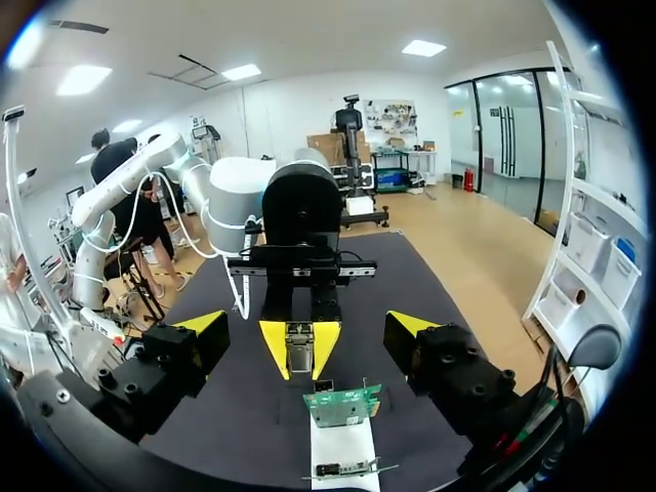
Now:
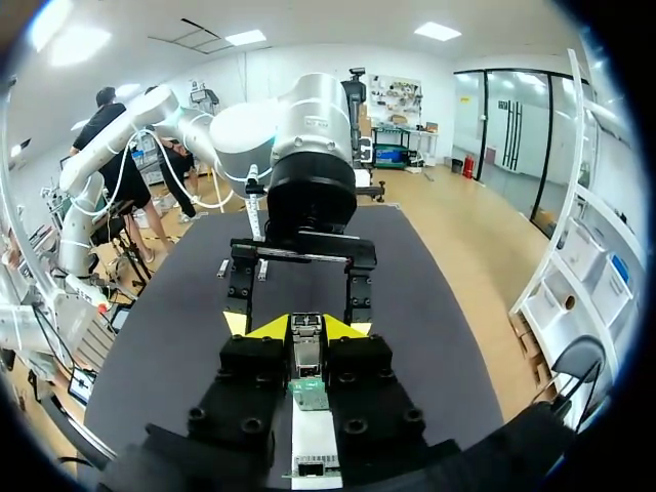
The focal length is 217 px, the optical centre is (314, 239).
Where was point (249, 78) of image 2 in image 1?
[248, 112]
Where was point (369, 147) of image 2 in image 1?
[370, 173]
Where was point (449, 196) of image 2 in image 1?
[452, 212]
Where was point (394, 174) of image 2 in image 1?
[396, 198]
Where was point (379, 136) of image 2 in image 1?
[379, 161]
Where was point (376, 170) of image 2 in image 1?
[379, 196]
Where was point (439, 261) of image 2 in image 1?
[448, 279]
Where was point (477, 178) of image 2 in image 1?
[478, 190]
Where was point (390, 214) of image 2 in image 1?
[393, 240]
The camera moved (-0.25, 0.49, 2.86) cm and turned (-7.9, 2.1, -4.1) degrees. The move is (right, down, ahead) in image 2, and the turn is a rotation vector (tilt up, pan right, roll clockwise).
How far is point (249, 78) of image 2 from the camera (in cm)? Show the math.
In image 1: (248, 112)
Lens distortion: too large to triangulate
Depth by eye: about 288.3 cm
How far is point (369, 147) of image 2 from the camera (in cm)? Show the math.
In image 1: (370, 173)
Lens distortion: too large to triangulate
Depth by eye: about 271.8 cm
